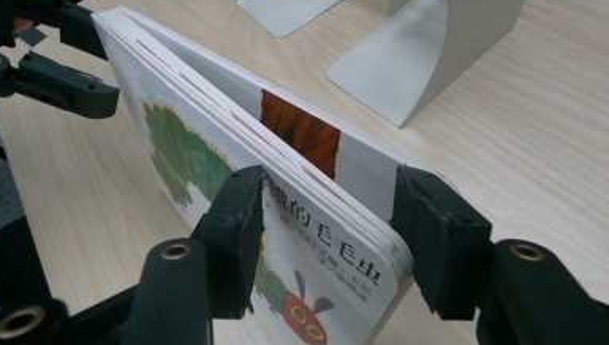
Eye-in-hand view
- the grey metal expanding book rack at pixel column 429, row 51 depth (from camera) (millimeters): 284
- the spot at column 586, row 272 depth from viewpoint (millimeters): 192
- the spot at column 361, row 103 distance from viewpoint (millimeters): 270
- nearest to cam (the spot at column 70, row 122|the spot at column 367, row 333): spot at column 367, row 333
